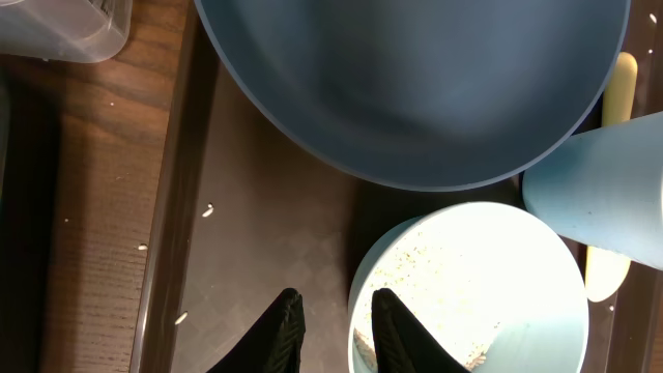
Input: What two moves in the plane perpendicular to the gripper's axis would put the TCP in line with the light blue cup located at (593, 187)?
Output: right: 119 mm / up: 5 mm
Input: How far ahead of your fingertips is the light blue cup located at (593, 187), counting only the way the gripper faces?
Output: 66 mm
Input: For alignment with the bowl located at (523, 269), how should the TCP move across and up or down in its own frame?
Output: right: 101 mm / down: 45 mm
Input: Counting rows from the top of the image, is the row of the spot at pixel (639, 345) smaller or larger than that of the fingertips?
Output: larger
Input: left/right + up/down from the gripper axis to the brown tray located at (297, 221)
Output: left: 19 mm / down: 24 mm
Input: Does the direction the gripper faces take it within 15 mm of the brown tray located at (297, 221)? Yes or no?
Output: no
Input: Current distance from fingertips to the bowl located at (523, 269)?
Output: 131 mm
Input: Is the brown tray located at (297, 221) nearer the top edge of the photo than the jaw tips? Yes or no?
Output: yes
